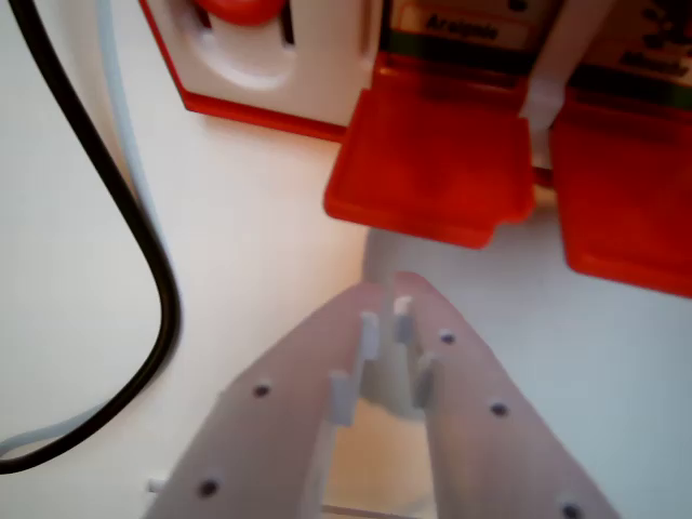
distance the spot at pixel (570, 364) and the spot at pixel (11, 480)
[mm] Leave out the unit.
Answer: 199
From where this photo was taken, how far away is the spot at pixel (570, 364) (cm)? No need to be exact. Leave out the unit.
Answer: 9
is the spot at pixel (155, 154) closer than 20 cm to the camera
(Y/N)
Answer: Y
